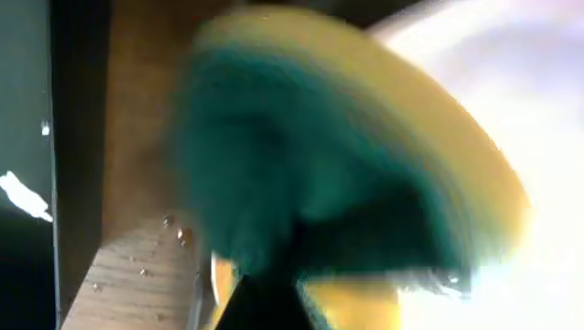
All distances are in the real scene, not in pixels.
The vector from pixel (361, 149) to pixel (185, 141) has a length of 6 centimeters.
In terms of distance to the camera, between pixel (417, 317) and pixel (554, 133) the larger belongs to pixel (417, 317).
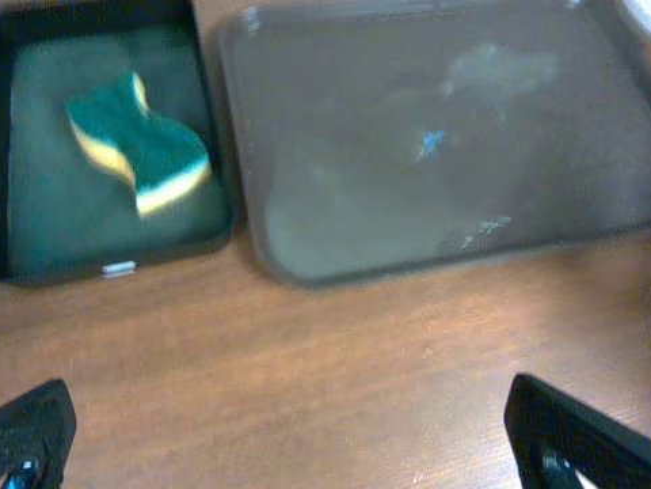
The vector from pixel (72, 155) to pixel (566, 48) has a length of 50 centimeters.
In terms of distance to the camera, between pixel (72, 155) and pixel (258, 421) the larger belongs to pixel (72, 155).
